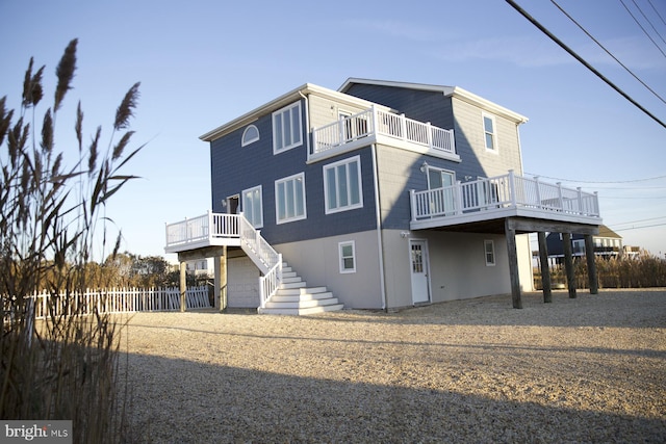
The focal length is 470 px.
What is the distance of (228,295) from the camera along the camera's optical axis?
19.7 meters

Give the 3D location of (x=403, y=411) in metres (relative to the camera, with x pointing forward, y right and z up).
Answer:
(4.44, 0.67, -1.80)

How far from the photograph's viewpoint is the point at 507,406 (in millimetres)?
4414

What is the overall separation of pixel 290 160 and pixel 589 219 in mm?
10516

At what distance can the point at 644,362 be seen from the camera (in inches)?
230

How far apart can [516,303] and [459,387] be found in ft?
26.7

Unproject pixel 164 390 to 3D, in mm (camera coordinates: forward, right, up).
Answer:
(5645, -2028, -2035)

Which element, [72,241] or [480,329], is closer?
[72,241]

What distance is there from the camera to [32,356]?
92.0 inches

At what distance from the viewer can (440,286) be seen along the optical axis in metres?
15.9

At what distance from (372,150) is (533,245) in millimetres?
49890

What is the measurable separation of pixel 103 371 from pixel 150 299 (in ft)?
61.7

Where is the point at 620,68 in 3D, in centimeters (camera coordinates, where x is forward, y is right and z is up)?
(1033, 635, 340)

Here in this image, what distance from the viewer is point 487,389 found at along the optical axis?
5.01 metres

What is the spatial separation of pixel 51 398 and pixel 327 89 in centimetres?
1542

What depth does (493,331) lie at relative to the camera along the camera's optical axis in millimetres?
9016

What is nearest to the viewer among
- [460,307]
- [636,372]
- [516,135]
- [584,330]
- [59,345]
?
[59,345]

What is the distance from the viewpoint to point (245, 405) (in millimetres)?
4867

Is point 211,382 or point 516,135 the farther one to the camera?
point 516,135

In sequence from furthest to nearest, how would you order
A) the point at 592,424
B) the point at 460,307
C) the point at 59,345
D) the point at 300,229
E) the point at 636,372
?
the point at 300,229 > the point at 460,307 > the point at 636,372 > the point at 592,424 > the point at 59,345

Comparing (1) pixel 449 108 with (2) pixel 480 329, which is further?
(1) pixel 449 108

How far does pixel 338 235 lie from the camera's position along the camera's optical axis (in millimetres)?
15305

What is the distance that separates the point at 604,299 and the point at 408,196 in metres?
6.63
